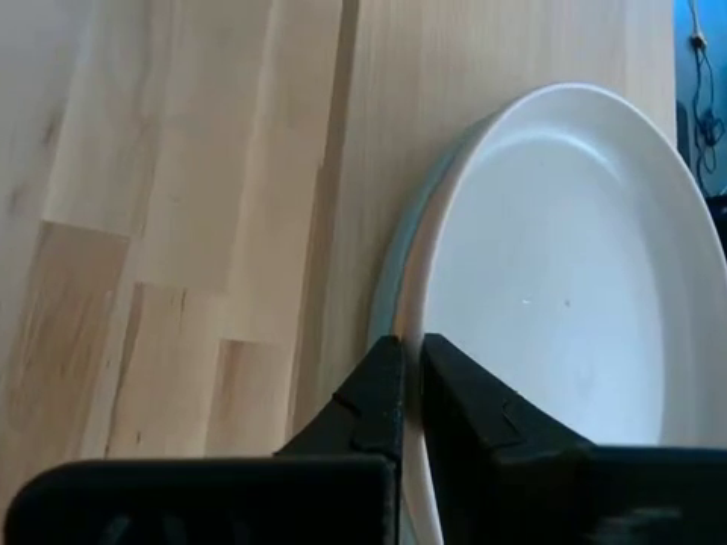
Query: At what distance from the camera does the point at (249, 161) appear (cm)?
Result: Depth: 28.1 cm.
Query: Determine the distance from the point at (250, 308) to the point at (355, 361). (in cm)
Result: Close to 15.2 cm.
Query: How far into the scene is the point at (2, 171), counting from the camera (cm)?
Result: It's 21.7 cm away.
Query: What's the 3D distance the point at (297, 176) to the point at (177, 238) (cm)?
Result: It comes to 8.1 cm.
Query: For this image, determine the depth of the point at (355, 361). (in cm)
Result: It's about 13.4 cm away.
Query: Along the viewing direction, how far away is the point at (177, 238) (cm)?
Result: Looks like 25.5 cm.
